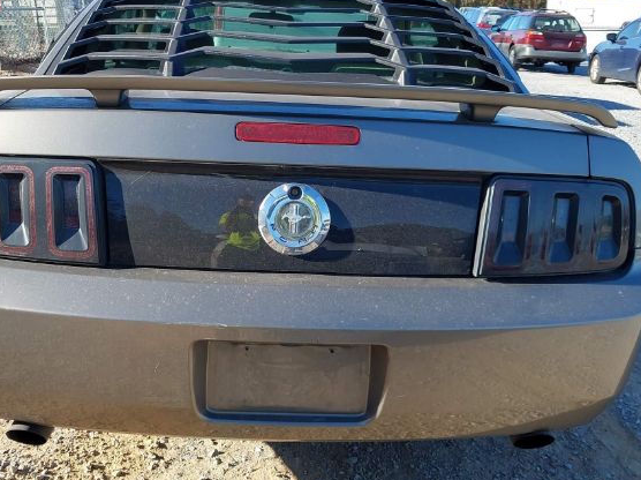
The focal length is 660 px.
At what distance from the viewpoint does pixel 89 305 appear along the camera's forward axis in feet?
5.20

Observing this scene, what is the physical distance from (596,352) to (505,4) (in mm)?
63375

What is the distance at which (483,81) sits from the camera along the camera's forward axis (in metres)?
2.81

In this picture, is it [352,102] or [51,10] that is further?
[51,10]

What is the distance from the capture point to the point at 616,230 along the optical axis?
185cm

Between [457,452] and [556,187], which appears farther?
[457,452]

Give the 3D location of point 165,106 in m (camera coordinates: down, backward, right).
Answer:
(-0.35, -1.69, -0.40)

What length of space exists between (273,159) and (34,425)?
1005 millimetres

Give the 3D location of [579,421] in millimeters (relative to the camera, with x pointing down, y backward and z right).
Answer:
(508, -1936, 725)

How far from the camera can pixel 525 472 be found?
2.47 meters

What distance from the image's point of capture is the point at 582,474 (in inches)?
97.0

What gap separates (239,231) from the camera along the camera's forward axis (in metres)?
1.67

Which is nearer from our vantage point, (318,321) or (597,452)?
(318,321)

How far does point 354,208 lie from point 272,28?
1.52 metres

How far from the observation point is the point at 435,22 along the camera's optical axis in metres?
2.96

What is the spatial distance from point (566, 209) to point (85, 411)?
1.38m

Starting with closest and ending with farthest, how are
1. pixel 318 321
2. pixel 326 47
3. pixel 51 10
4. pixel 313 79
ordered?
pixel 318 321, pixel 313 79, pixel 326 47, pixel 51 10

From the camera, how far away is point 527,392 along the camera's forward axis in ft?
5.88

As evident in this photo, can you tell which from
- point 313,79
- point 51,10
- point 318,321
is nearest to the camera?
point 318,321

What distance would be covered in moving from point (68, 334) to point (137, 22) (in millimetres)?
1577

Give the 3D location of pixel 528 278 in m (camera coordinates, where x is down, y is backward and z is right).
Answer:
(0.10, -1.76, 0.54)

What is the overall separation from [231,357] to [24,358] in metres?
0.52

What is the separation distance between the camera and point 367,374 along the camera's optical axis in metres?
1.69
